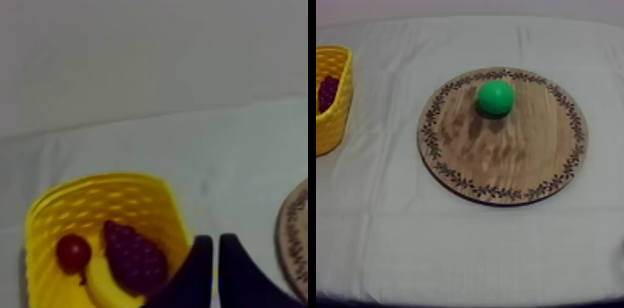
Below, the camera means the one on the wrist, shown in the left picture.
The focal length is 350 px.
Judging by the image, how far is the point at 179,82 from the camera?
0.713 meters

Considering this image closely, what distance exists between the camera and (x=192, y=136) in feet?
2.206

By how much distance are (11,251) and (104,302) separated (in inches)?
7.75

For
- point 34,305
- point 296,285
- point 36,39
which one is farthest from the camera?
point 36,39

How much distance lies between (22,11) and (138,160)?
0.352 meters

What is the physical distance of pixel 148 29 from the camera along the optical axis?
2.057 feet

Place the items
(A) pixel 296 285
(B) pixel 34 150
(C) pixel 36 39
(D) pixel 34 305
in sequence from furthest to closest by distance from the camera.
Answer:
1. (B) pixel 34 150
2. (C) pixel 36 39
3. (A) pixel 296 285
4. (D) pixel 34 305

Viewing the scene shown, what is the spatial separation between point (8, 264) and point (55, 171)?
0.200 metres

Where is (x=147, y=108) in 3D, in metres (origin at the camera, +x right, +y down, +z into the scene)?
(-0.014, -0.097, 0.738)

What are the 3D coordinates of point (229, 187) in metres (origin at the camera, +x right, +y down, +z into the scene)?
(0.125, 0.056, 0.570)

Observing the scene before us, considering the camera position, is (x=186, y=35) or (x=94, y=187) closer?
(x=94, y=187)

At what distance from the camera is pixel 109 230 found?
479mm

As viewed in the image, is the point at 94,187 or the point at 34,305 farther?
the point at 94,187

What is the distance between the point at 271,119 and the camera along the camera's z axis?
69.5 cm

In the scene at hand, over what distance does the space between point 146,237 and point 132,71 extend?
1.115ft

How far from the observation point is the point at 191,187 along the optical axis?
57.3 cm

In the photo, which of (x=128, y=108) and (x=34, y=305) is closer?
(x=34, y=305)

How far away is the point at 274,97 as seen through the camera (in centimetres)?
75.8

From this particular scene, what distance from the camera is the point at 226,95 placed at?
0.747m

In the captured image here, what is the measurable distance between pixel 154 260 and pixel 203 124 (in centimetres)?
34.4

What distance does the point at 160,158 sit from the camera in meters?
0.631

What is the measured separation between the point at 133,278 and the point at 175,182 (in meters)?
0.205

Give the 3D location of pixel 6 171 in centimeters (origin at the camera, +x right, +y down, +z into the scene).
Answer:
(-29.4, 3.4, 64.6)
